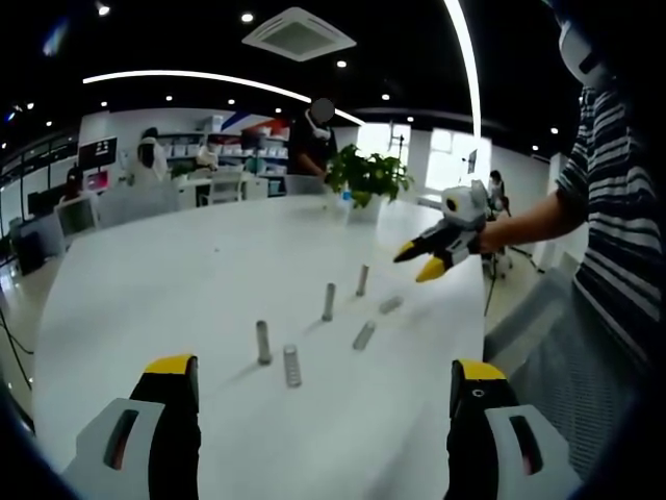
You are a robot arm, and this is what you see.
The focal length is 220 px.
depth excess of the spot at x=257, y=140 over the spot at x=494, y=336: 3.07 m.
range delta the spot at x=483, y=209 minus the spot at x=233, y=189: -2.36 m.
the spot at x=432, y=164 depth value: 4.34 m.
